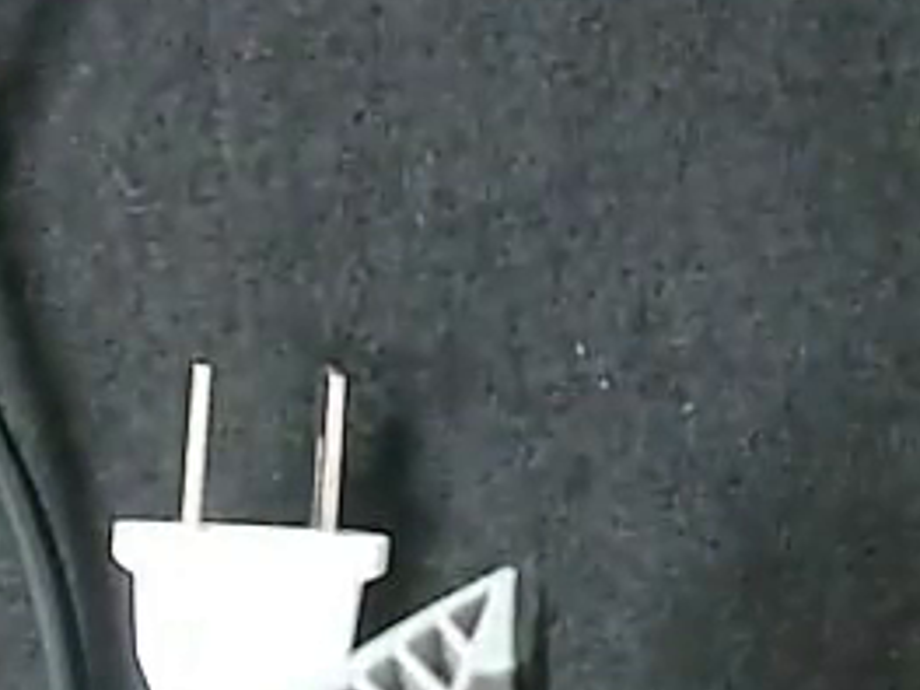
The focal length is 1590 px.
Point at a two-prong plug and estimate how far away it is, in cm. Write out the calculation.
Location: (250, 579)
Edge pixels: (130, 584), (340, 529)
Apparent size = √((340 − 130)² + (584 − 529)²) = 217 px
True size ≈ 1.9 cm
Depth = focal length × true size ÷ apparent size = 1590 × 1.9 ÷ 217 = 13.9 cm
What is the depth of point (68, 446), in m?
0.166
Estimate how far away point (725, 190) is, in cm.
15.5
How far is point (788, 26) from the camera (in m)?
0.157
